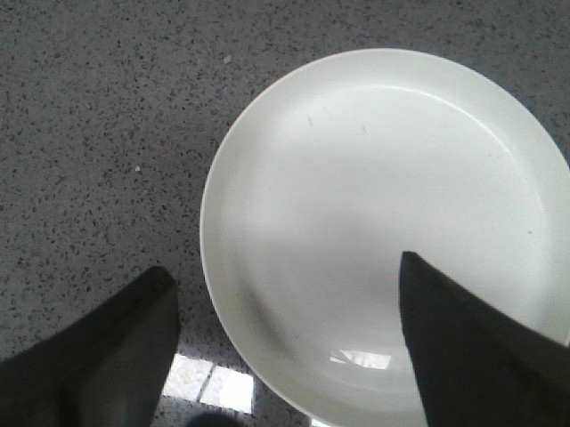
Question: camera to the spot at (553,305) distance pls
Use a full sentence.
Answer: In camera coordinates, the spot at (553,305) has a depth of 21.2 cm.

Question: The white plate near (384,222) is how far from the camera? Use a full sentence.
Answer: The white plate near (384,222) sits 22.9 cm from the camera.

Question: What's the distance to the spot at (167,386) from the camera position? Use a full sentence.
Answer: In camera coordinates, the spot at (167,386) has a depth of 21.2 cm.

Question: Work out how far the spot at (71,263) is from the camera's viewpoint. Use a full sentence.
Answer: The camera sees the spot at (71,263) at a depth of 22.6 cm.

